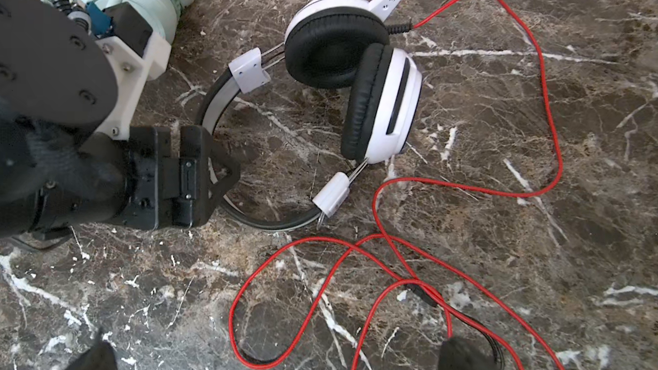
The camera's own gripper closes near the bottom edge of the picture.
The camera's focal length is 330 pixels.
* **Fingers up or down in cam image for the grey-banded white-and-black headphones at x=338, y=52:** Up.
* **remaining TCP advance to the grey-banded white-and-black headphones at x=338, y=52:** 258 millimetres.
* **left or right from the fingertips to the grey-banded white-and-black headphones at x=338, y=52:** Right.
